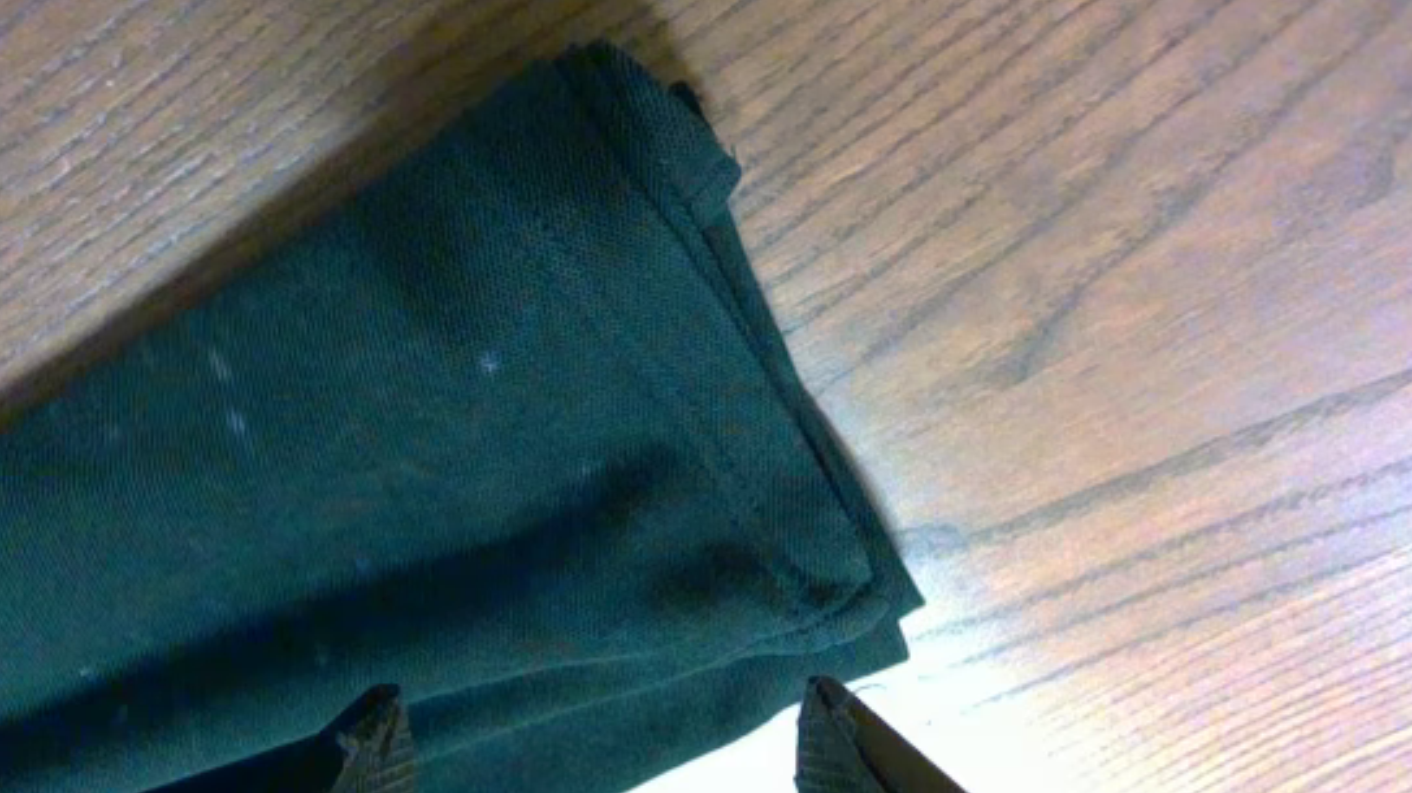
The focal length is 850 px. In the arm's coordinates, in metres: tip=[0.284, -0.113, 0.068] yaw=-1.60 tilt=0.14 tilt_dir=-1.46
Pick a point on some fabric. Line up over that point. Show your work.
Fabric: pixel (453, 471)
Spot straight below the gripper: (545, 461)
Offset right in the picture ≈ -0.018 m
Offset up in the picture ≈ -0.002 m
Picture right, in the arm's axes = (cos(yaw), sin(yaw)) = (cos(-1.60), sin(-1.60)) = (-0.029, -1.000)
Picture up, in the arm's axes = (-sin(yaw), cos(yaw)) = (1.000, -0.029)
Move = offset right · picture right + offset up · picture up = -0.018 · (-0.029, -1.000) + (-0.002) · (1.000, -0.029) = (-0.001, 0.018) m
Goal = tip + move = (0.284, -0.113) + (-0.001, 0.018) = (0.283, -0.095) m
Distance to move = √((-0.001)² + 0.018²) = 0.018 m
Lined up already (within 0.02 m)? 0.018 < 0.02, so yes
